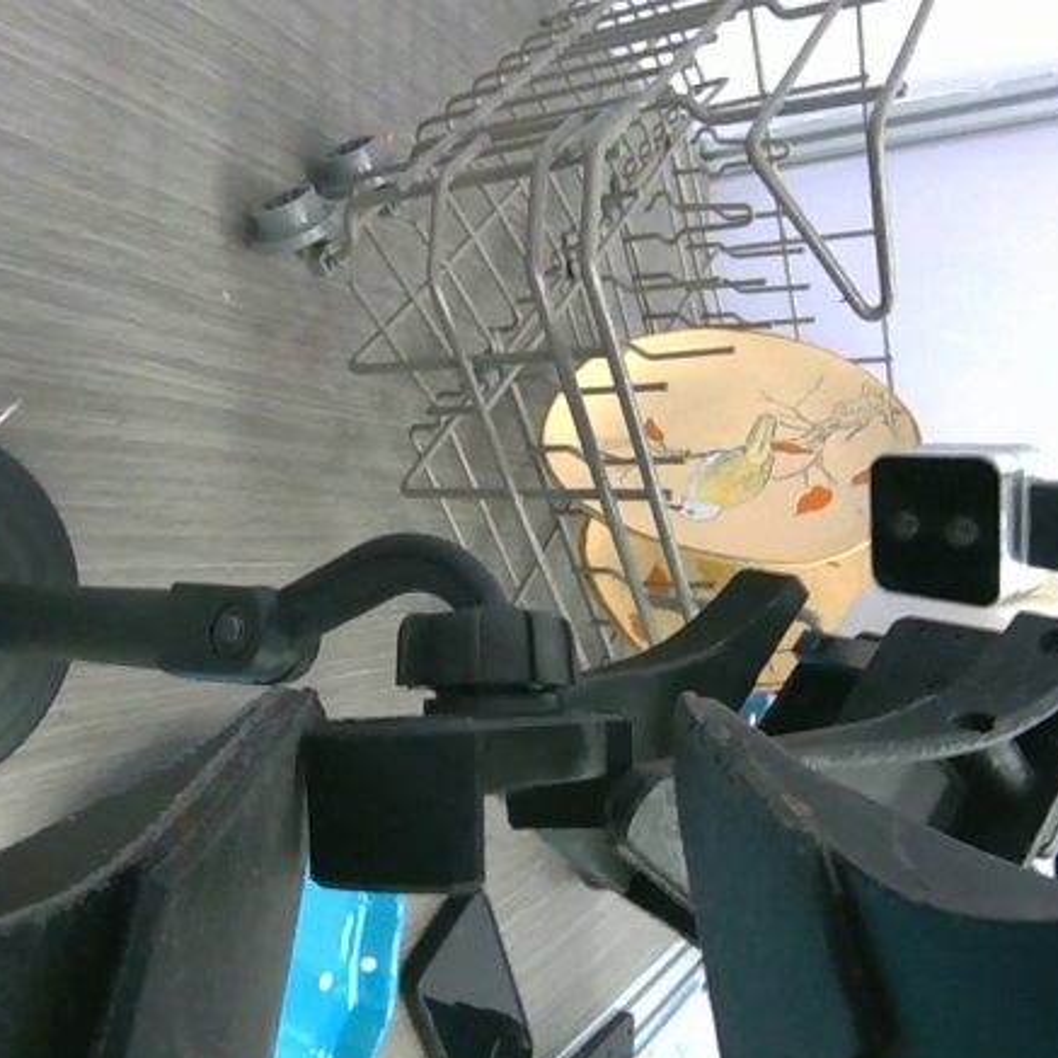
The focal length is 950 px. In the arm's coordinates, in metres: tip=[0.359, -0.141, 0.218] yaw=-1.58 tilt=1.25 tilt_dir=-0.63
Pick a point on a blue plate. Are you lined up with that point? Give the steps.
Blue plate: pixel (345, 979)
Where the gripper would land, going straight down: (177, 681)
Gap right in the image ≈ 0.205 m
Gap up in the image ≈ -0.155 m
Image right, in the arm's axes = (cos(yaw), sin(yaw)) = (cos(-1.58), sin(-1.58)) = (-0.009, -1.000)
Image up, in the arm's axes = (-sin(yaw), cos(yaw)) = (1.000, -0.009)
Move = gap right · image right + gap up · image up = 0.205 · (-0.009, -1.000) + (-0.155) · (1.000, -0.009) = (-0.157, -0.204) m
Target = tip + move = (0.359, -0.141) + (-0.157, -0.204) = (0.202, -0.345) m
Distance to move = √((-0.157)² + (-0.204)²) = 0.257 m
Lined up (within 0.02 m)? 0.257 ≥ 0.02, so no
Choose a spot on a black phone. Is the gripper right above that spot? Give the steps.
Black phone: pixel (456, 981)
Where the gripper would land, going straight down: (177, 681)
Gap right in the image ≈ 0.305 m
Gap up in the image ≈ -0.192 m
Image right, in the arm's axes = (cos(yaw), sin(yaw)) = (cos(-1.58), sin(-1.58)) = (-0.009, -1.000)
Image up, in the arm's axes = (-sin(yaw), cos(yaw)) = (1.000, -0.009)
Move = gap right · image right + gap up · image up = 0.305 · (-0.009, -1.000) + (-0.192) · (1.000, -0.009) = (-0.195, -0.303) m
Target = tip + move = (0.359, -0.141) + (-0.195, -0.303) = (0.164, -0.444) m
Distance to move = √((-0.195)² + (-0.303)²) = 0.360 m
Lined up (within 0.02 m)? 0.360 ≥ 0.02, so no
